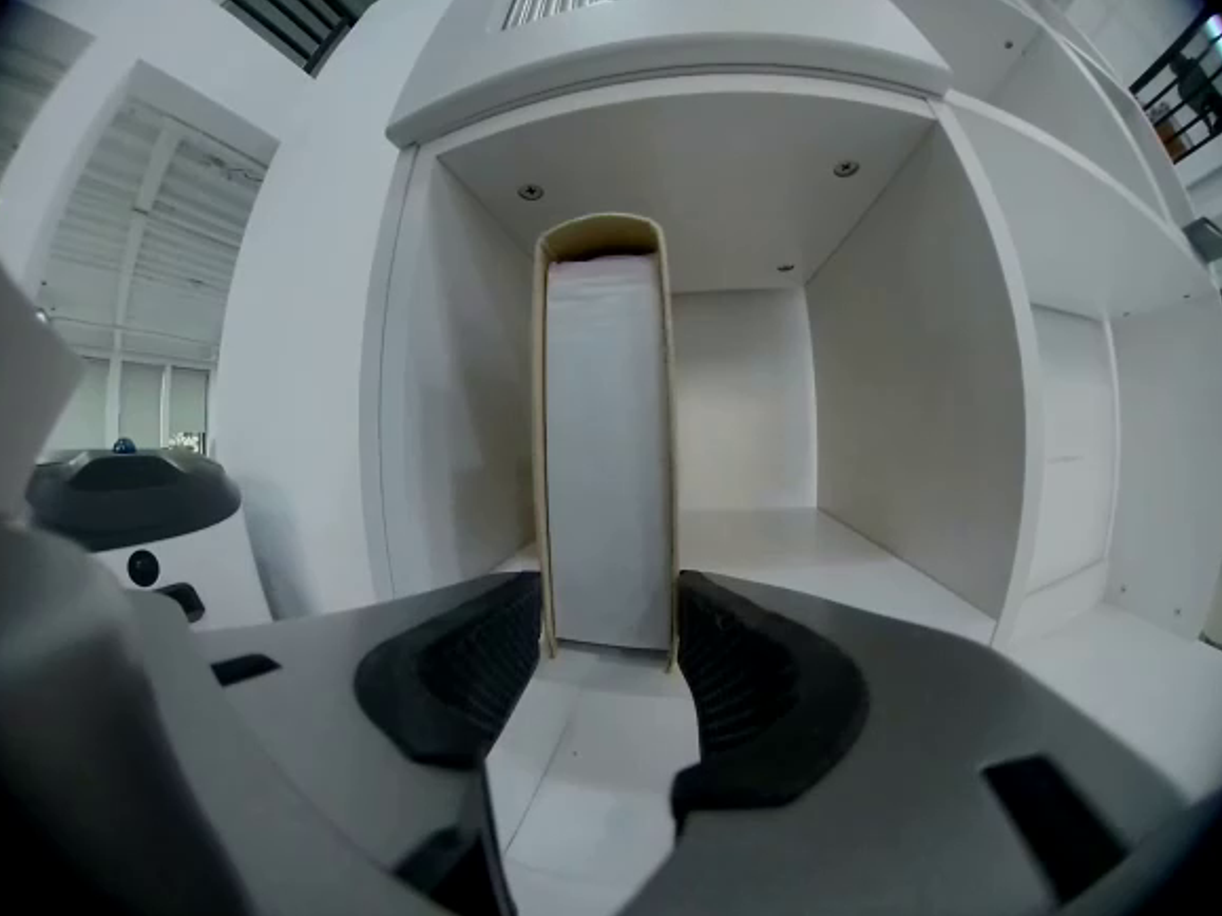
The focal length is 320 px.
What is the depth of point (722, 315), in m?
0.316
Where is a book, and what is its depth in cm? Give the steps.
Pixel: (606, 450)
Edge pixels: (532, 440), (673, 437)
Apparent span = sqrt((673 - 532)**2 + (440 - 437)**2) = 141 px
Actual span ~ 4.6 cm
Distance from the camera = focal length * actual span / apparent span = 320 * 4.6 / 141 = 10.4 cm
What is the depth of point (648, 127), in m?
0.121
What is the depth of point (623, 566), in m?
0.098
